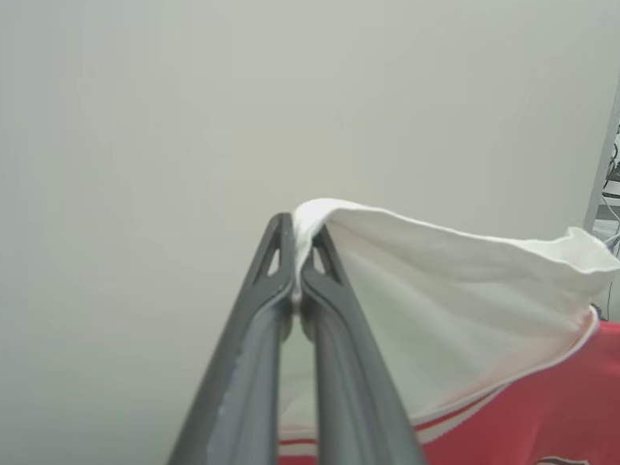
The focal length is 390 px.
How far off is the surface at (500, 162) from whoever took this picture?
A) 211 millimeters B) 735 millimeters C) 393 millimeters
B
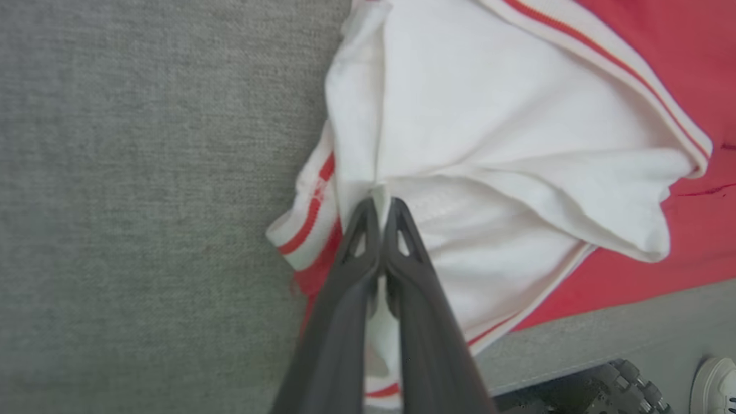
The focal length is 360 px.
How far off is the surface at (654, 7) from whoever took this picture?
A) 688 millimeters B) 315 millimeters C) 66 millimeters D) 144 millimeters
D
